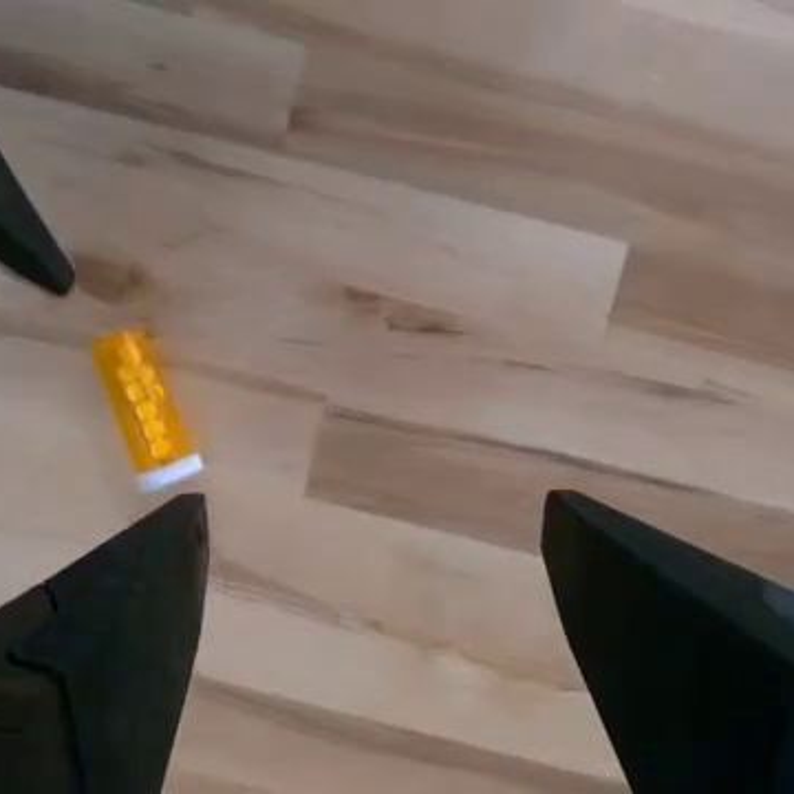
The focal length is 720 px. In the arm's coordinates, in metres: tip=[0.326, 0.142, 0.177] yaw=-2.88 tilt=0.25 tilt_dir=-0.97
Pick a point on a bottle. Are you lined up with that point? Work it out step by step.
Bottle: at (140, 406)
Spot straight below the gripper: (384, 390)
Error right in the picture ≈ -0.096 m
Error up in the picture ≈ -0.005 m
Picture right, in the arm's axes = (cos(yaw), sin(yaw)) = (cos(-2.88), sin(-2.88)) = (-0.966, -0.259)
Picture up, in the arm's axes = (-sin(yaw), cos(yaw)) = (0.259, -0.966)
Move = error right * picture right + error up * picture up = -0.096 * (-0.966, -0.259) + (-0.005) * (0.259, -0.966) = (0.091, 0.030) m
Goal = tip + move = (0.326, 0.142) + (0.091, 0.030) = (0.417, 0.172) m
Length of the move = sqrt(0.091^2 + 0.030^2) = 0.096 m
Lined up (within 0.02 m)? 0.096 >= 0.02, so no
